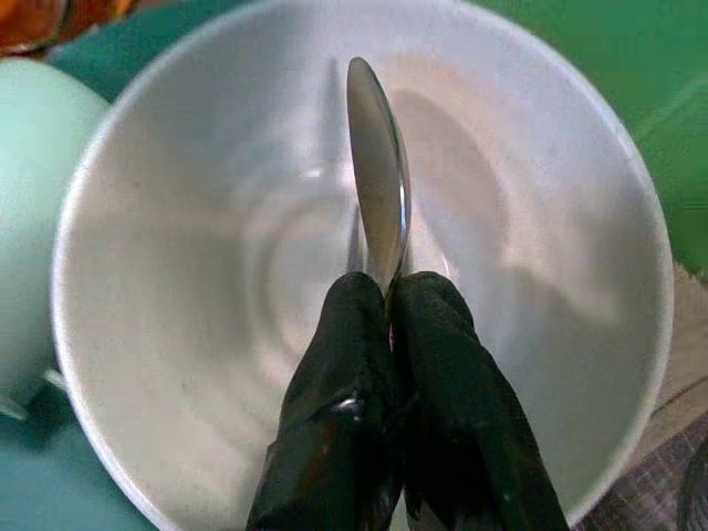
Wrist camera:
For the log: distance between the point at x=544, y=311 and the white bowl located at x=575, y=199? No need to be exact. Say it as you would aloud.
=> three centimetres
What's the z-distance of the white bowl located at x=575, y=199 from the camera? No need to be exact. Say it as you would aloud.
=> twelve centimetres
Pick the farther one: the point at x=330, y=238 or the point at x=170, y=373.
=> the point at x=330, y=238
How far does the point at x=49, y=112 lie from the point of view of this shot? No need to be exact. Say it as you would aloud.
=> twelve centimetres
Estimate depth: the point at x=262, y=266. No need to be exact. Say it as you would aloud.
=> sixteen centimetres
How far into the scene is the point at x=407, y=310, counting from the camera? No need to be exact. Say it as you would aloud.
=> eight centimetres
